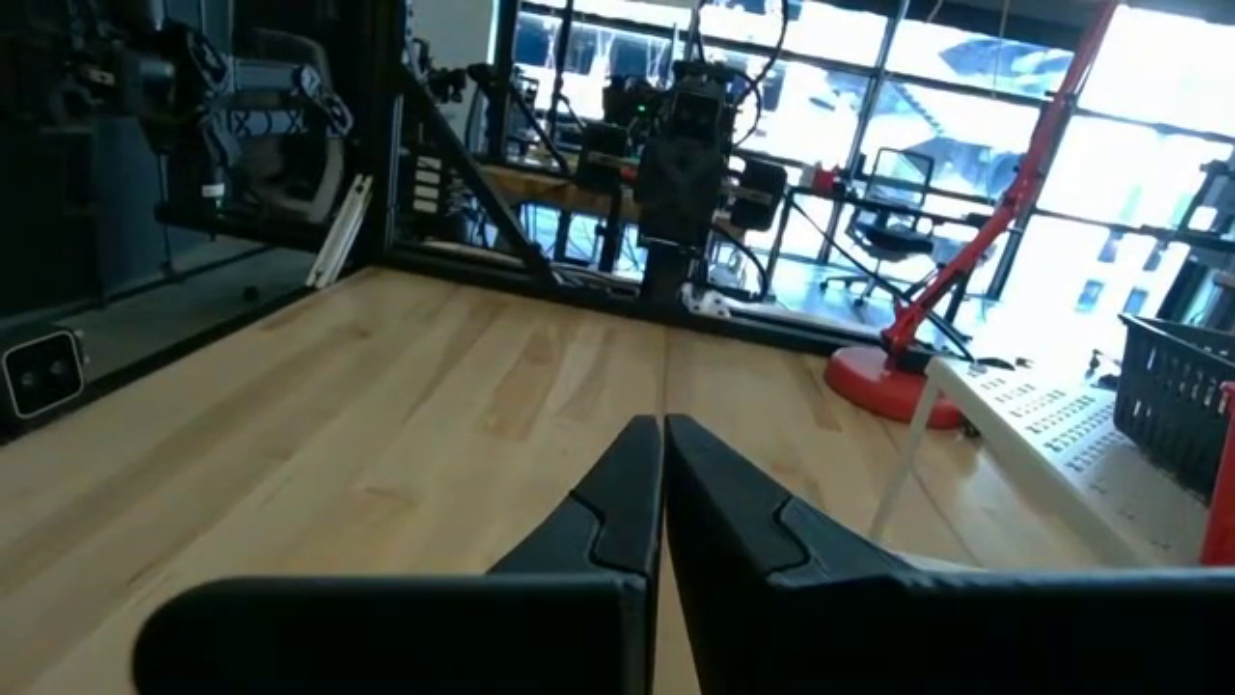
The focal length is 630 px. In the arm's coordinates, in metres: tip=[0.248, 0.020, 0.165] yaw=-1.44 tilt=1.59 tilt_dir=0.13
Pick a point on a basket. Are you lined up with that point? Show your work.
Basket: pixel (1172, 417)
Going straight down, the gripper lands: below the image
Gap right in the image ≈ 0.227 m
Gap up in the image ≈ 0.134 m
Image right, in the arm's axes = (cos(yaw), sin(yaw)) = (cos(-1.44), sin(-1.44)) = (0.130, -0.991)
Image up, in the arm's axes = (-sin(yaw), cos(yaw)) = (0.991, 0.130)
Move = gap right × image right + gap up × image up = 0.227 × (0.130, -0.991) + 0.134 × (0.991, 0.130) = (0.162, -0.208) m
New position = tip + move = (0.248, 0.020) + (0.162, -0.208) = (0.410, -0.188) m
Length of the move = √(0.162² + (-0.208)²) = 0.264 m
Lined up (within 0.02 m)? 0.264 ≥ 0.02, so no
